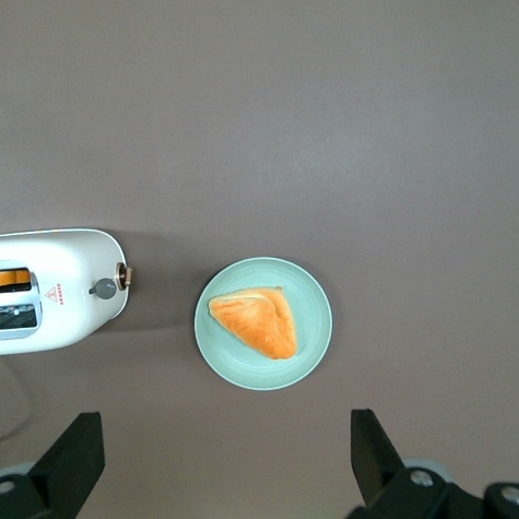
- the pale green plate distance from viewpoint (centimeters): 63.1
- cream-white toaster position in the image: (12, 292)
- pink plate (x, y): Pink plate not visible
